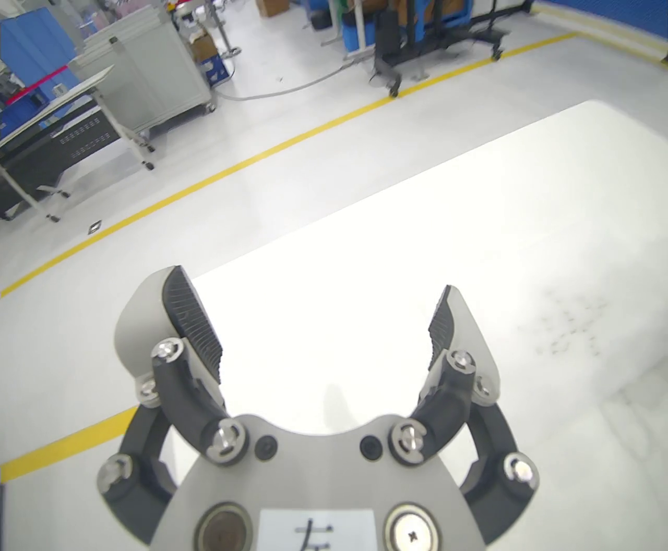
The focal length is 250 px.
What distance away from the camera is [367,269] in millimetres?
393

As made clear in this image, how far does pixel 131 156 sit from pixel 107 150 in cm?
57.9

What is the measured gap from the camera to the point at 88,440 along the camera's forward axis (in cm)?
107.8

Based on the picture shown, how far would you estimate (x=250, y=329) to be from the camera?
1.257 feet

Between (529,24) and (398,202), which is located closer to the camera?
(398,202)

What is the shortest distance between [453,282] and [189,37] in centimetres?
399.9

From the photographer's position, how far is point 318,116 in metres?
2.023

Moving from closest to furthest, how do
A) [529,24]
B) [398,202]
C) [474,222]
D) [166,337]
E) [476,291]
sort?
[166,337] → [476,291] → [474,222] → [398,202] → [529,24]

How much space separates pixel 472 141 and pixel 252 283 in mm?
1739

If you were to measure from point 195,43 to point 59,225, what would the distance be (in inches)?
95.19

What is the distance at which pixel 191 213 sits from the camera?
1733 millimetres

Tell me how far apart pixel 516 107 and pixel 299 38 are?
10.063 feet

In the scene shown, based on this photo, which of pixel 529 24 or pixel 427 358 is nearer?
pixel 427 358

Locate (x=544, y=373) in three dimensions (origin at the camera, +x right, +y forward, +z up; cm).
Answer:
(25.5, 27.7, -11.4)

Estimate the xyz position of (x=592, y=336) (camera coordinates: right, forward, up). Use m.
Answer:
(0.326, 0.282, -0.074)

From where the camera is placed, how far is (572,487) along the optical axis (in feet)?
0.739

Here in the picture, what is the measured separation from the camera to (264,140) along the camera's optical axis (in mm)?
2014

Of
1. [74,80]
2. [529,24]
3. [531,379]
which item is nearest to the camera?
[531,379]

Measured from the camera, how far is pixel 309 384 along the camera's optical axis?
329mm

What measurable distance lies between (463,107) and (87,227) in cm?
305.8

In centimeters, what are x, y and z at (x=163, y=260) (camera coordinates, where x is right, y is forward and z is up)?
(-103.1, 155.7, 10.0)

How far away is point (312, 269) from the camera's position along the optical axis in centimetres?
41.3
